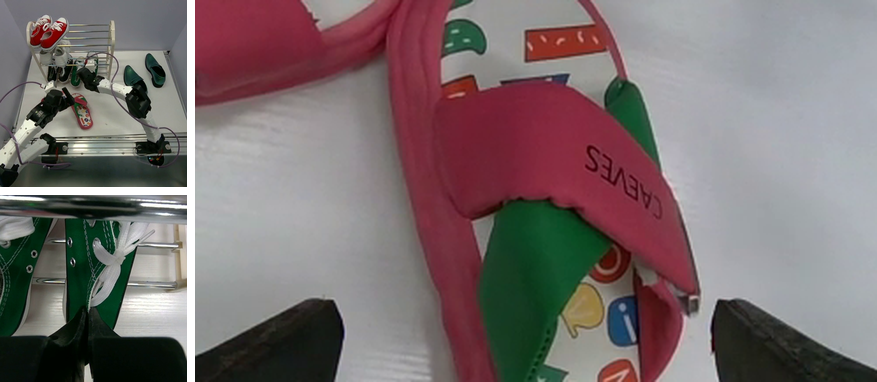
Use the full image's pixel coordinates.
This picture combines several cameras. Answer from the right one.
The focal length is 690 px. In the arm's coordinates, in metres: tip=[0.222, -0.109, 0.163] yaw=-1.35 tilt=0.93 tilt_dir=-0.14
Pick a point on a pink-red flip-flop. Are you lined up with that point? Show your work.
Pink-red flip-flop: at (547, 245)
Where the gripper would land, going straight down: (378, 264)
Error right in the image ~ 0.035 m
Error up in the image ~ 0.011 m
Image right, in the arm's axes = (cos(yaw), sin(yaw)) = (cos(-1.35), sin(-1.35)) = (0.219, -0.976)
Image up, in the arm's axes = (-sin(yaw), cos(yaw)) = (0.976, 0.219)
Move = error right * image right + error up * image up = 0.035 * (0.219, -0.976) + 0.011 * (0.976, 0.219) = (0.018, -0.032) m
Goal = tip + move = (0.222, -0.109) + (0.018, -0.032) = (0.240, -0.141) m
Distance to move = sqrt(0.018**2 + (-0.032)**2) = 0.037 m
Lined up (within 0.02 m)? 0.037 >= 0.02, so no
